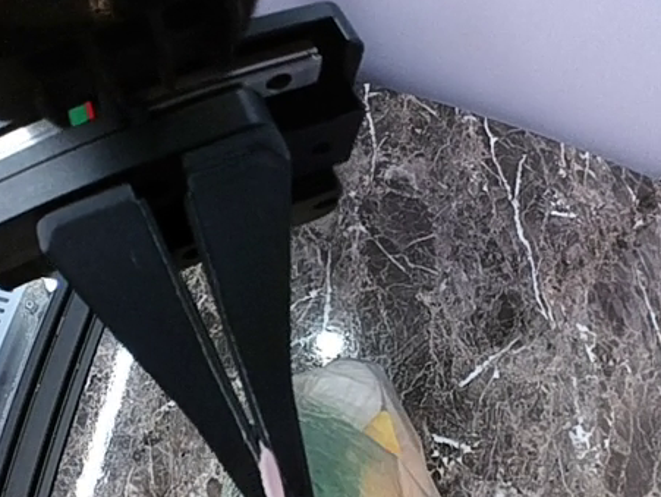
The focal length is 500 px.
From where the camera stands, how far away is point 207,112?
0.285ft

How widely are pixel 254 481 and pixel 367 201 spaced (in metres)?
0.444

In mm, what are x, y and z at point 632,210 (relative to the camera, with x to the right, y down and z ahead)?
(413, -59, 605)

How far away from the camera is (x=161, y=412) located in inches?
14.70

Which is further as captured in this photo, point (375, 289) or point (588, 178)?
point (588, 178)

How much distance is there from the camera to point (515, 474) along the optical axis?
399 millimetres

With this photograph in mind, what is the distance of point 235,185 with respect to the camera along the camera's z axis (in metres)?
0.085

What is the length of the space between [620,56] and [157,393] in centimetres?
66.8

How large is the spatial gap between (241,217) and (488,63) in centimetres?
61.6

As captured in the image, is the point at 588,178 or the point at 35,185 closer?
the point at 35,185

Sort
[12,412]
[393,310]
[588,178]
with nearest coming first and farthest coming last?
1. [12,412]
2. [393,310]
3. [588,178]

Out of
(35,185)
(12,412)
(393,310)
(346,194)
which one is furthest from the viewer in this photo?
(346,194)

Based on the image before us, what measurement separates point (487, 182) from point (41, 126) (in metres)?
0.545

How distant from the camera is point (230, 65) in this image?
0.307ft

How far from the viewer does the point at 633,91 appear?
59.6 cm

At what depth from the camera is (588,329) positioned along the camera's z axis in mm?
491

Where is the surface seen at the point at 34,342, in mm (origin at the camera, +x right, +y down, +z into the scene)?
(-257, 79, 379)

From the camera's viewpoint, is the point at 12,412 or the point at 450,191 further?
the point at 450,191

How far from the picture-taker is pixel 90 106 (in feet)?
0.268

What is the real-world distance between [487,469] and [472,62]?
1.595 feet

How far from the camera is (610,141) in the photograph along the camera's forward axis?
67.4 cm

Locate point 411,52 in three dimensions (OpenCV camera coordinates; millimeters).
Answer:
(107, -254, 615)

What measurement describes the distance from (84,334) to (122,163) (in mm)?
372
